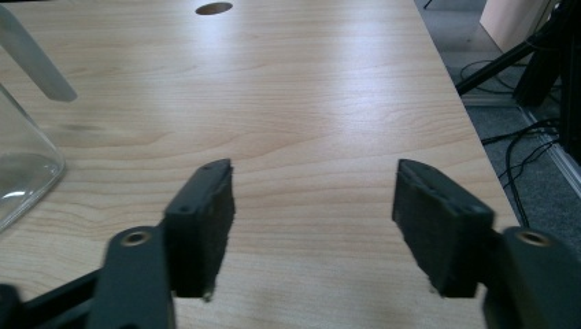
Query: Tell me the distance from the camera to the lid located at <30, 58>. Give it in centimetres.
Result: 18.1 cm.
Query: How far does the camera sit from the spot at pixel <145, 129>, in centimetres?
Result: 21.4 cm.
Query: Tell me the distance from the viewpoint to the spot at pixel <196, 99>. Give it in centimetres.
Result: 23.8 cm.
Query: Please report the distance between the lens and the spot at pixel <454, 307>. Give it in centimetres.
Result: 11.6 cm.
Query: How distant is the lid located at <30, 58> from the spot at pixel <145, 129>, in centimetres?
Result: 7.5 cm.
